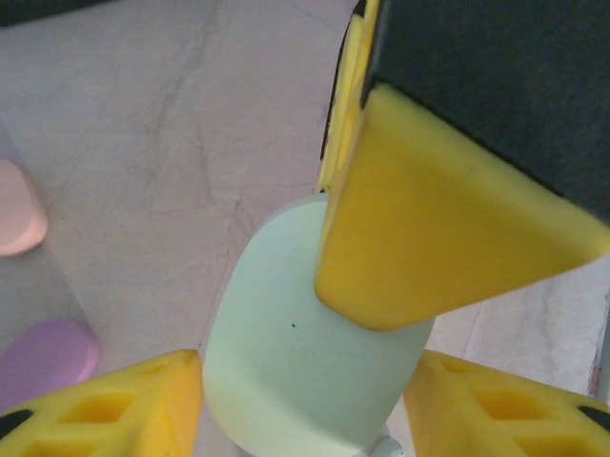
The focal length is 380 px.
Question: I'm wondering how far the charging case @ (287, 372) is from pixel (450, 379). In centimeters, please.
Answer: 3.1 centimeters

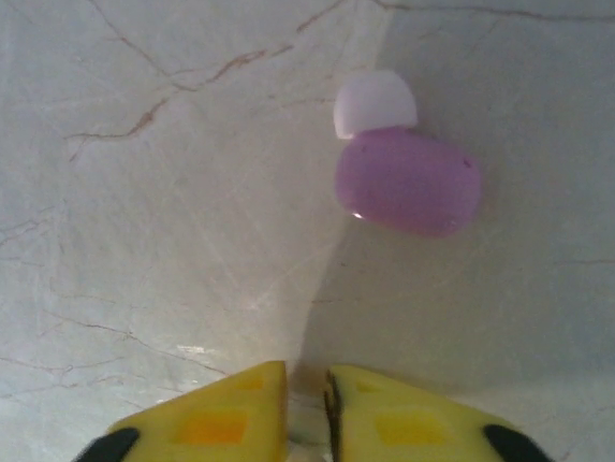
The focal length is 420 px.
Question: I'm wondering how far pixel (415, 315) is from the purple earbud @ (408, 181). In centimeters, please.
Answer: 3.3 centimeters

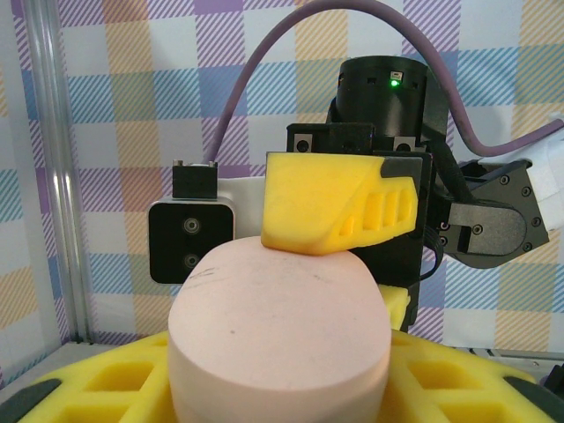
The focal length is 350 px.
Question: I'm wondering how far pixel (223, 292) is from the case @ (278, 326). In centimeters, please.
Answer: 1.3 centimeters

